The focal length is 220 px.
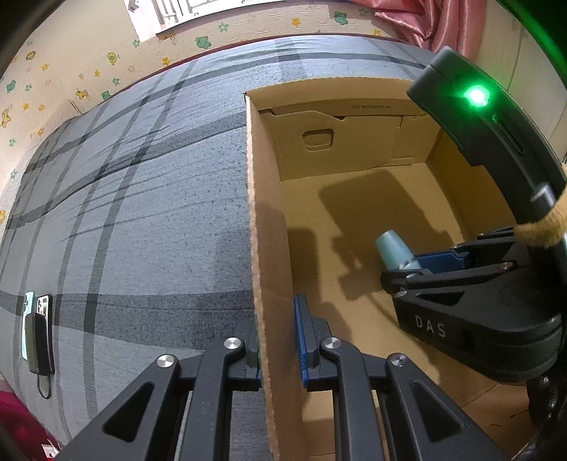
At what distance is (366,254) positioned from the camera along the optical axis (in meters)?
0.19

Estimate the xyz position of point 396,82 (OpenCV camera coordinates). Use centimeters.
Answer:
(10.1, -14.0, 13.0)

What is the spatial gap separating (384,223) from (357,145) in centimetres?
8.4

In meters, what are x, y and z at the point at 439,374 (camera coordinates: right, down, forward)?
(0.142, 0.114, 0.130)

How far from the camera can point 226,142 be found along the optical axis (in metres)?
0.29

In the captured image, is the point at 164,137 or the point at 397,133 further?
the point at 164,137

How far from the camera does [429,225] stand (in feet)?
0.62

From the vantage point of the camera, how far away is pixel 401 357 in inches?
2.53

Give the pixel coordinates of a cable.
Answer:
(39, 389)

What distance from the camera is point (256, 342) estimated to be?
8.0 cm

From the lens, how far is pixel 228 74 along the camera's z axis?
1.349ft

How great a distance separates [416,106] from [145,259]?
332 millimetres

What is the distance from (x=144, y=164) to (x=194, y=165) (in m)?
0.12

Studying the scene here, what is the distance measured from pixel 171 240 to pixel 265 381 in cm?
20.8

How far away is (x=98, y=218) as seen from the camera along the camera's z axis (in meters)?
0.27

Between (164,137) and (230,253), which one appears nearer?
(230,253)

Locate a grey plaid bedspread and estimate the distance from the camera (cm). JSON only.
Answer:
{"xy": [124, 213], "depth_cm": 26.1}

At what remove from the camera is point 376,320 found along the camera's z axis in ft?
0.54

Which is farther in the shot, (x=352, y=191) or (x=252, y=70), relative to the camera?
(x=252, y=70)
